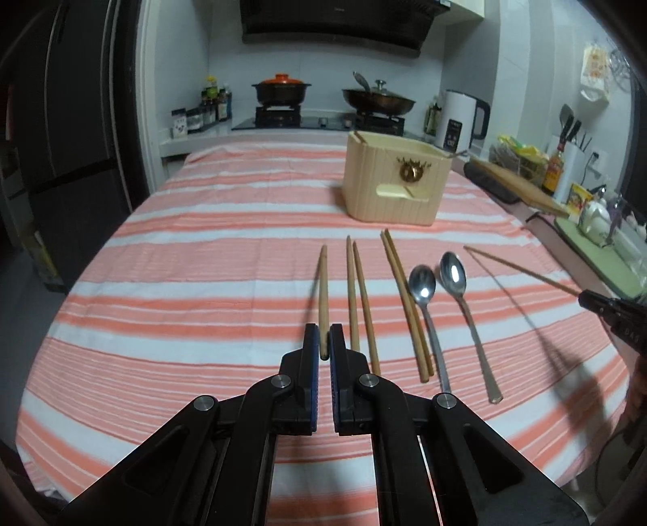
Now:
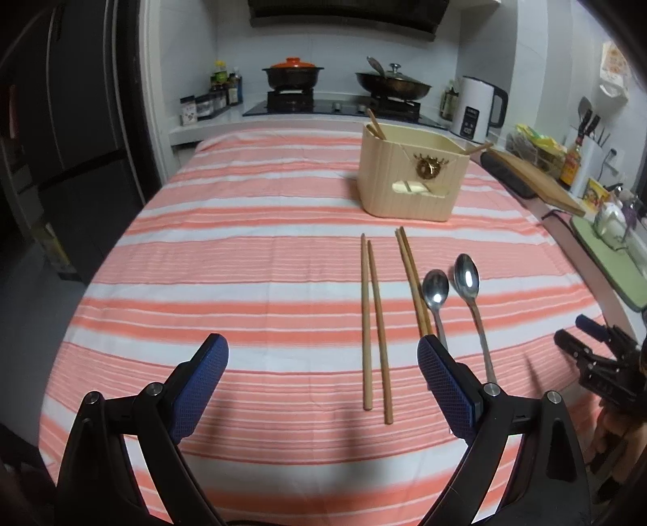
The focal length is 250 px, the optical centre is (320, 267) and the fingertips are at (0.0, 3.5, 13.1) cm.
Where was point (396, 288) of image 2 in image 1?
[382, 285]
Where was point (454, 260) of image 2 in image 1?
[440, 258]
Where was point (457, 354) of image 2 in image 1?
[448, 347]
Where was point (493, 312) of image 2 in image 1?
[482, 307]
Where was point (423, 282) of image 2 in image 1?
[409, 277]
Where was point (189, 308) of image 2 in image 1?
[174, 305]
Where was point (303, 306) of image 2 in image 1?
[288, 303]
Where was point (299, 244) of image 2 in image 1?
[284, 245]
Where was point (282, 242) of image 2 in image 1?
[267, 243]
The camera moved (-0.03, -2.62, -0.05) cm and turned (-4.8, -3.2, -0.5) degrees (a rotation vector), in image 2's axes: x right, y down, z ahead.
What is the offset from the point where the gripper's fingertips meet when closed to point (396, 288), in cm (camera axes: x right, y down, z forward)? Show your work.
In image 1: (382, 285)
Lens distortion: small
Without the rotation = (382, 285) rotated by (4.8, 3.2, 0.5) degrees = (397, 265)
Shift in y = 265 - 288 = -23 px
Pixels from centre = 265 - 267 = -2 px
Depth = (focal length * move down - pixels from centre * move ahead) / shift = (250 * (-2.62) - (-2) * (-0.05)) / (-23) = (-655 - 0.1) / (-23) = -655.1 / (-23) = 28.5 cm
Right of the camera ≈ 8.9 cm
Down from the camera ≈ 2.5 cm
From the fingertips = (right, down, depth) - fingertips = (8.9, 2.5, 28.5) - (0.0, 3.5, 13.1) = (8.9, -1.0, 15.4) cm
Is that point where the fingertips would close? no
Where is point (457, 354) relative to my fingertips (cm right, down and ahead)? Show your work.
In image 1: (448, 347)
Lens distortion: too large to triangulate
Depth by eye ≈ 21.4 cm
Right of the camera ≈ 13.8 cm
Down from the camera ≈ 8.8 cm
From the fingertips = (right, down, depth) - fingertips = (13.8, 8.8, 21.4) - (0.0, 3.5, 13.1) = (13.8, 5.3, 8.3) cm
Is that point where the fingertips would close? no
